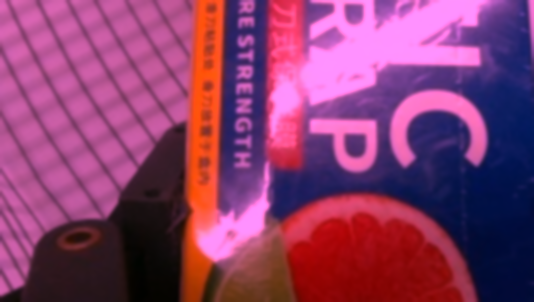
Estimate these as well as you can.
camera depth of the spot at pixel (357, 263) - 70 millimeters
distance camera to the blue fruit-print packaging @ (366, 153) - 74 millimeters
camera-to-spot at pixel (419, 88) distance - 76 millimeters
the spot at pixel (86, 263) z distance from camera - 68 millimeters
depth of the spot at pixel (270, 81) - 78 millimeters
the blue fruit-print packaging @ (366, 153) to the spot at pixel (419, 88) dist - 14 millimeters
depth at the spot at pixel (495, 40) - 76 millimeters
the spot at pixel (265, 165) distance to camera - 75 millimeters
